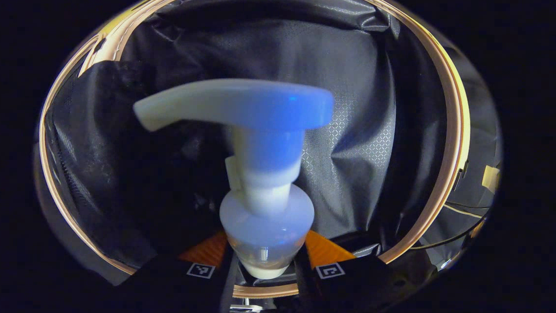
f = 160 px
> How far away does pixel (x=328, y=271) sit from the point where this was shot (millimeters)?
61
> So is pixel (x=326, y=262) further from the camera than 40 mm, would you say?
yes
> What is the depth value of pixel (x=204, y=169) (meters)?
0.109
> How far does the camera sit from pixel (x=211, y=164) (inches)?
4.3
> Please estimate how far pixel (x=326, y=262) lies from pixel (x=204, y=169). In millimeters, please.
112
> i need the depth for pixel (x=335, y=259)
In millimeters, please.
74
